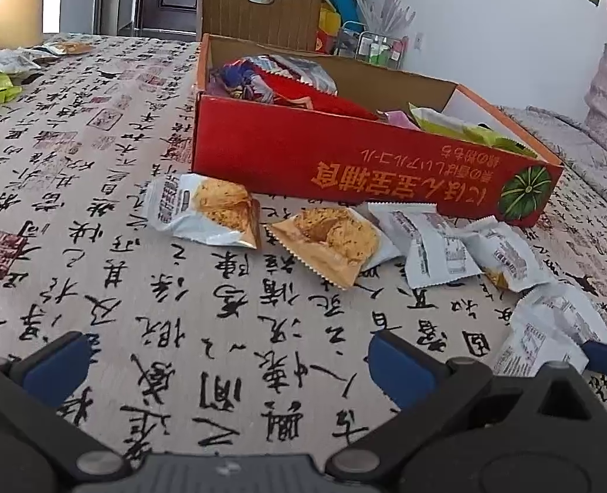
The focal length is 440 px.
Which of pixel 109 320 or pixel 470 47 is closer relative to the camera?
pixel 109 320

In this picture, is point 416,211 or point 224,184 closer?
point 224,184

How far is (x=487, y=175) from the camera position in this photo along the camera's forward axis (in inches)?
13.18

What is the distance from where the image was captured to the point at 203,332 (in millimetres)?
200

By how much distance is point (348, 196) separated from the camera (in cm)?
32.7

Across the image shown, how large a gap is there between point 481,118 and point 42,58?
22.84 inches

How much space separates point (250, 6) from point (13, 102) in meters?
0.958

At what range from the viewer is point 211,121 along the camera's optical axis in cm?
27.1

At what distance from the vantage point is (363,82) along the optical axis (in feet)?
1.635

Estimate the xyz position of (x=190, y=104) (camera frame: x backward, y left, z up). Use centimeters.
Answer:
(-43.0, 11.5, 14.8)

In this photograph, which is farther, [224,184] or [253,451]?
[224,184]

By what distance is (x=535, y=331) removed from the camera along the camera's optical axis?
0.238 m

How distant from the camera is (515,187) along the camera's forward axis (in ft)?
1.145

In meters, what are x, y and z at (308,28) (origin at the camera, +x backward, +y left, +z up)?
(-1.232, -0.034, 0.666)

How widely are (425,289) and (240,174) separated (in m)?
0.147

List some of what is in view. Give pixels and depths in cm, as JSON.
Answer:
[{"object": "red box", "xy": [355, 169], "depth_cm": 31.2}, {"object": "cracker packet", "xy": [203, 210], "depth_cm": 25.0}, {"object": "orange packet", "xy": [328, 242], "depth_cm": 25.8}]

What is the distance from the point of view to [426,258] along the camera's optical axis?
0.281 metres

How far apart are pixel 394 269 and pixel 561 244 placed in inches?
8.71
